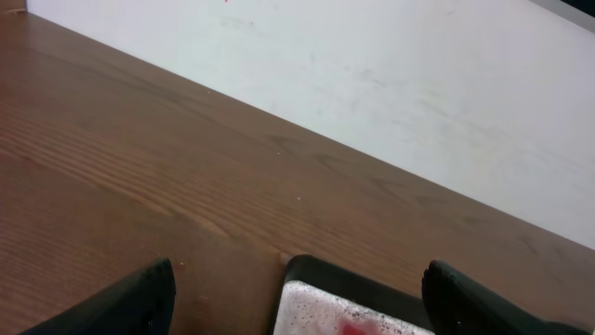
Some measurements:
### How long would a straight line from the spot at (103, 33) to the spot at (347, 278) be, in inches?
~23.4 inches

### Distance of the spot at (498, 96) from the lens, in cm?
I'd estimate 55.2 centimetres.

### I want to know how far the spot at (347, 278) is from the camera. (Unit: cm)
Close to 29.7 centimetres.

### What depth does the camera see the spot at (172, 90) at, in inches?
Approximately 20.2 inches.

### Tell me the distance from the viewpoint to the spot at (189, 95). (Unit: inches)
Roughly 20.6 inches from the viewpoint.

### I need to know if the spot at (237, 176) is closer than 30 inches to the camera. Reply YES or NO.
YES

